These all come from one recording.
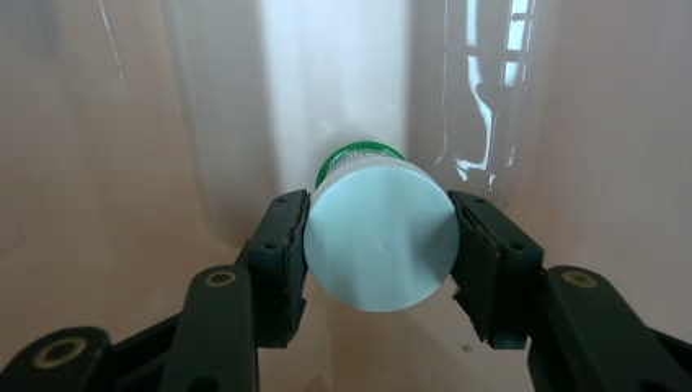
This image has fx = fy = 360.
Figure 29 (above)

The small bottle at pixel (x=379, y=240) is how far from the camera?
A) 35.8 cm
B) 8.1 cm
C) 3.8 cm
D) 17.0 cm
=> B
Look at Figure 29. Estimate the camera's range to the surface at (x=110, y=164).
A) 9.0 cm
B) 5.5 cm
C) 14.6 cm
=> C
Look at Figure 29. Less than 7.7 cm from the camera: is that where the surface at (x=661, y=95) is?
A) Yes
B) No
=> B
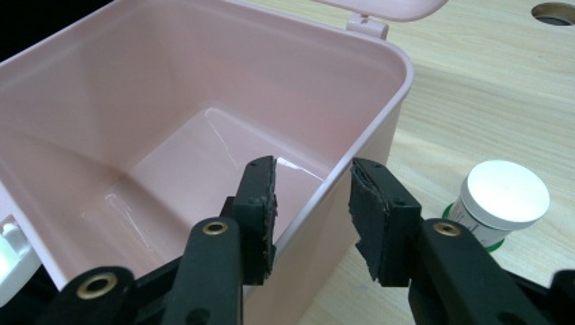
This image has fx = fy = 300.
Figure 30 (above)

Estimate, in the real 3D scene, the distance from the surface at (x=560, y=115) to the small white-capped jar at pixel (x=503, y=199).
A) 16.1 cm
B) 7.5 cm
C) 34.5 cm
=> A
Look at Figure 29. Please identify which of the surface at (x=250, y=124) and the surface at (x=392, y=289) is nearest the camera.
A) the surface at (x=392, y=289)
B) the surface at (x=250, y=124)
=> A
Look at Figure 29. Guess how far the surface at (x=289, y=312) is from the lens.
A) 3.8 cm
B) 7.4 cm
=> B
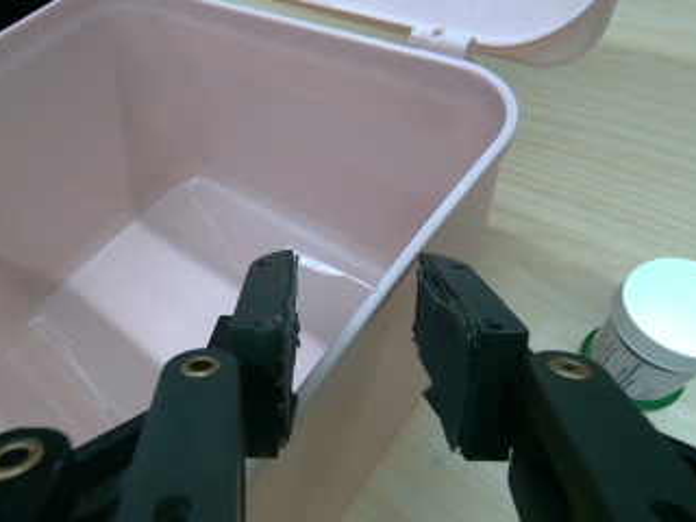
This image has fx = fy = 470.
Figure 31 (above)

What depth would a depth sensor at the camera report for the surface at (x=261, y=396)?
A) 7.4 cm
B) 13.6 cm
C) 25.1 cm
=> A
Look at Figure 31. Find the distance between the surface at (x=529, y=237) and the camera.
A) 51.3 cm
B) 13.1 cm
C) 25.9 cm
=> C
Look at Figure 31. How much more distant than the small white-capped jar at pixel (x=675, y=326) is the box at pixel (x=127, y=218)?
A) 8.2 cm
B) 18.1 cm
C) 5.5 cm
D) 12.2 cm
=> D
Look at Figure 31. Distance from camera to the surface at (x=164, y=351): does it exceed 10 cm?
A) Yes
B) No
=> A
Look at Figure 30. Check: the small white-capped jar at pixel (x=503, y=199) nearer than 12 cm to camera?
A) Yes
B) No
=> B
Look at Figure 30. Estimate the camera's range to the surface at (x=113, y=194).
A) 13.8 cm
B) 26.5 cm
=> B
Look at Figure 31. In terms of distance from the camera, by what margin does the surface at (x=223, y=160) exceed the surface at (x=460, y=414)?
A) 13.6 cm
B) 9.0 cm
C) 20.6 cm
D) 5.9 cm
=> C
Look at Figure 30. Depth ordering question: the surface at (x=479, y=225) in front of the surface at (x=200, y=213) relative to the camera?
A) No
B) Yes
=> B
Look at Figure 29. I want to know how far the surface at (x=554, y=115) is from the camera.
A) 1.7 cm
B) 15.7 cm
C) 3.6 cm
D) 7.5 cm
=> B
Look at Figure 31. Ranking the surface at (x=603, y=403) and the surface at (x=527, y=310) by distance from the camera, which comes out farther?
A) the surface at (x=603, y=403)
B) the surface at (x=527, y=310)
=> B
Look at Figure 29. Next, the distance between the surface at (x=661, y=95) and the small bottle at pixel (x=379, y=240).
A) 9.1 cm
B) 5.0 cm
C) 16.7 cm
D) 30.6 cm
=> C
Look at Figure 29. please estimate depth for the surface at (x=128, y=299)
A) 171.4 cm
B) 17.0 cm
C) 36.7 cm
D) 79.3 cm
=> B
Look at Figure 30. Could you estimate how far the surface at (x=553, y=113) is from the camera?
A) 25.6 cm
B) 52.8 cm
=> A
